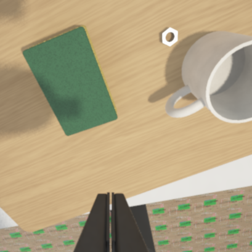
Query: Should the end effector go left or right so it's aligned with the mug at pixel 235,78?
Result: right
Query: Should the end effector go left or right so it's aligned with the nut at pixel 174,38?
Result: right
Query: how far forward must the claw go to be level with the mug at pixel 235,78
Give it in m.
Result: 0.194 m
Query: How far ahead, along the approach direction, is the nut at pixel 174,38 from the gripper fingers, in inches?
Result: 7.5 in
